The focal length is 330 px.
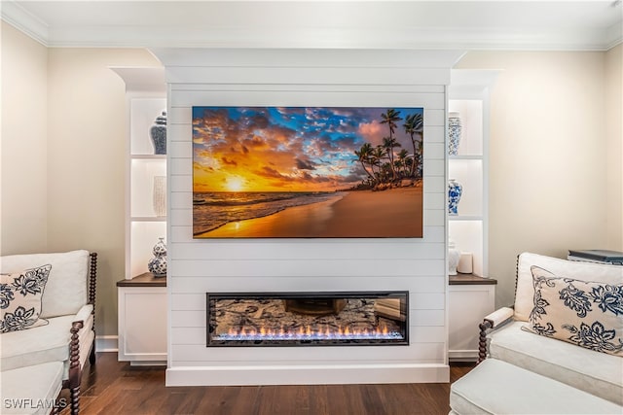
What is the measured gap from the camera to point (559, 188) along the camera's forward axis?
120 inches

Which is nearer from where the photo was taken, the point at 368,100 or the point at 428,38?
the point at 368,100

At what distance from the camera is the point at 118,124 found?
3.00m

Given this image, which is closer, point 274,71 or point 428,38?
point 274,71

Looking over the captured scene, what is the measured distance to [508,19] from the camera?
2.85 meters

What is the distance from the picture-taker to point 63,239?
301 cm

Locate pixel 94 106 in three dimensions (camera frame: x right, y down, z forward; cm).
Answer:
(-197, -92, 300)

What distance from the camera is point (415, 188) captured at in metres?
2.53

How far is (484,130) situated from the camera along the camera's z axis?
2893mm

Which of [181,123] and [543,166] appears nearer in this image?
[181,123]

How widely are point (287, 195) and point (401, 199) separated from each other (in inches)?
34.4

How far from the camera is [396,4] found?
2643 millimetres

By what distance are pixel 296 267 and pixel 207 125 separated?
1270 millimetres

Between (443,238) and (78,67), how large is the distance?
11.5 ft

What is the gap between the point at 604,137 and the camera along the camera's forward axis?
302 centimetres

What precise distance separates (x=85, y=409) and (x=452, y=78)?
143 inches

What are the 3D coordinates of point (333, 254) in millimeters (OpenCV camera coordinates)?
(170, 362, 2545)

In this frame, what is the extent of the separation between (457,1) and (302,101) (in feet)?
4.89

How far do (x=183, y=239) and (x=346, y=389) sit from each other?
5.43ft

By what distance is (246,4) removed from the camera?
2.66 m

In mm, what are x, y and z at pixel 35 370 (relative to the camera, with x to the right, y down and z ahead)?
(-1526, 904, 1817)
